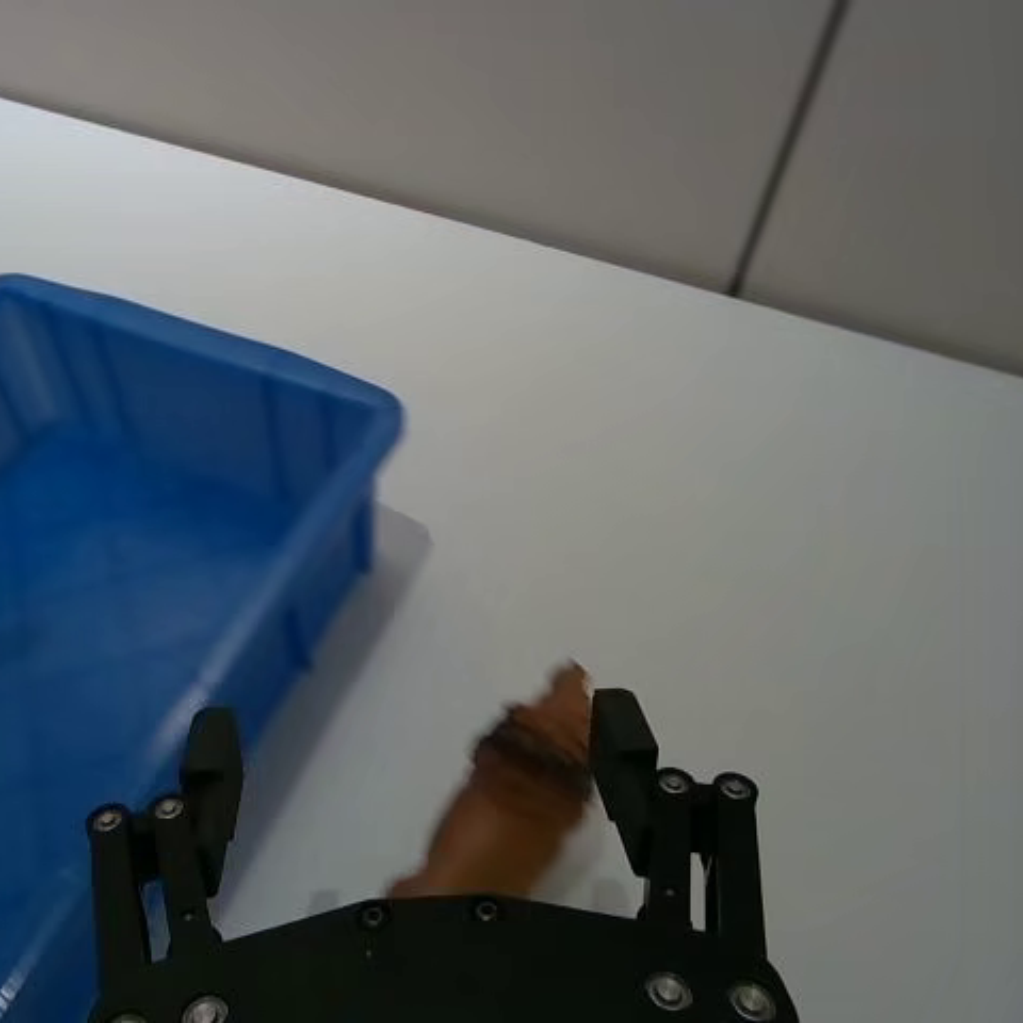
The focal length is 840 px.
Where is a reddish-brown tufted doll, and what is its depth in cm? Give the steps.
Location: (512, 800)
Opposite edges: (469, 771), (571, 833)
Size in pixels = √((571 − 469)² + (833 − 771)²) = 119 px
Physical size ≈ 3.1 cm
Distance = focal length × physical size ÷ size in pixels = 840 × 3.1 ÷ 119 = 21.9 cm
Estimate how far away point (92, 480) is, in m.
0.348
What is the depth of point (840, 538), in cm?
34.3
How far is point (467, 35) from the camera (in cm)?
42.5
